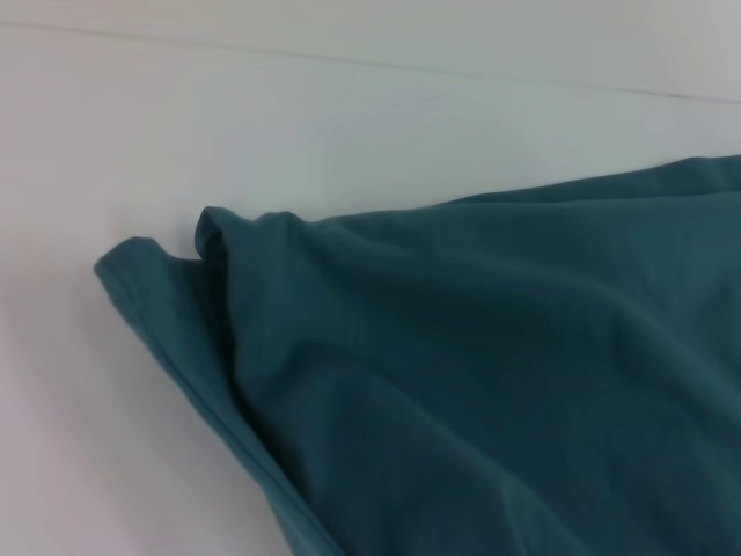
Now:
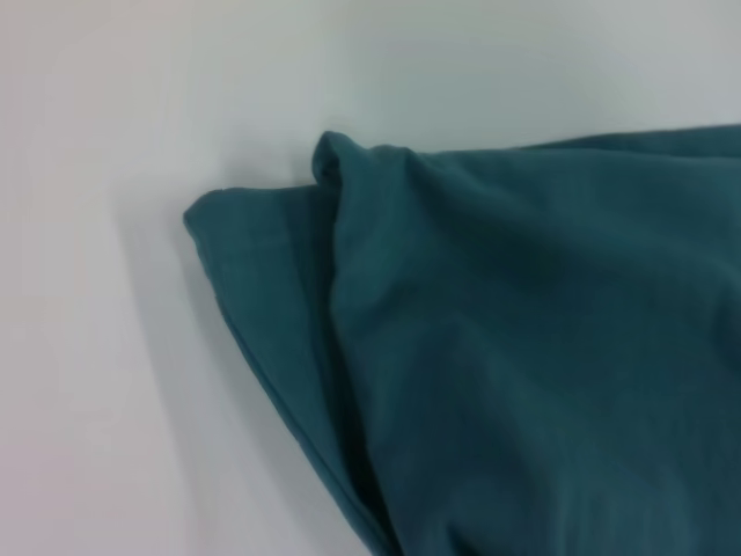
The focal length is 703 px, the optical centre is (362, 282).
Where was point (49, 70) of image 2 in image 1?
out of view
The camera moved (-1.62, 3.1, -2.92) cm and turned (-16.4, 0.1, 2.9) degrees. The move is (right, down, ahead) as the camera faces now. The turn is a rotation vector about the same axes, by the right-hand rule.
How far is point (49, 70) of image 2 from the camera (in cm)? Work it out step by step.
Match in image 1: out of view, so can't triangulate
Depth by eye ≈ 23.8 cm
